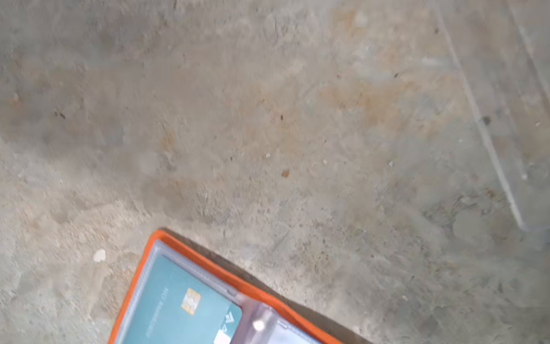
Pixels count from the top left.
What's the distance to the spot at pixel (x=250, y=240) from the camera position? 0.186 metres
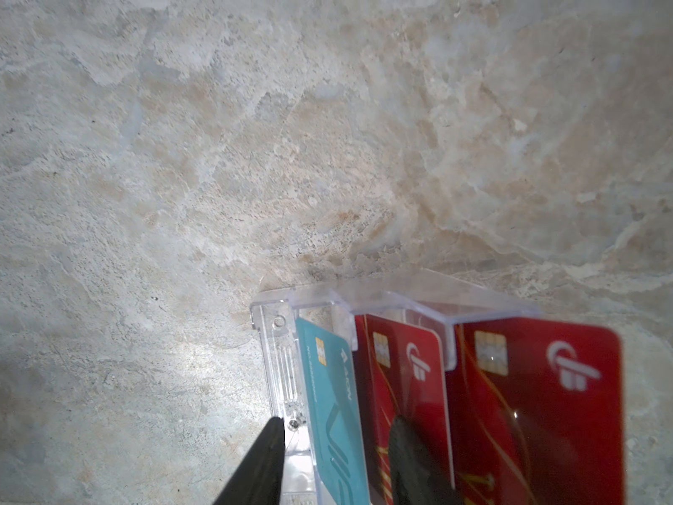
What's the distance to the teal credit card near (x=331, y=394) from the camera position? 0.119 metres
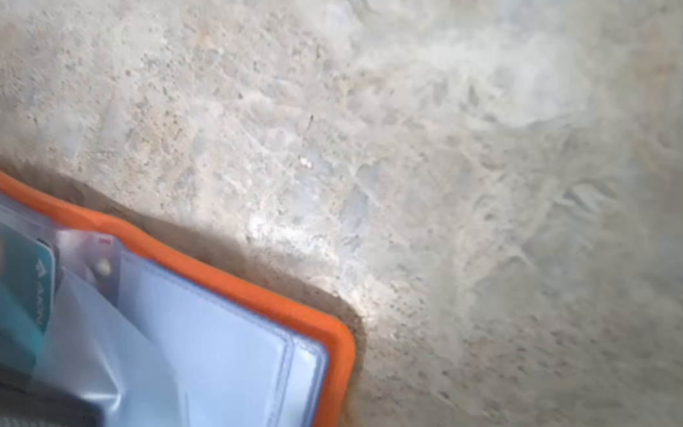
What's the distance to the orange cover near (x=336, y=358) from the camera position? 0.098 metres
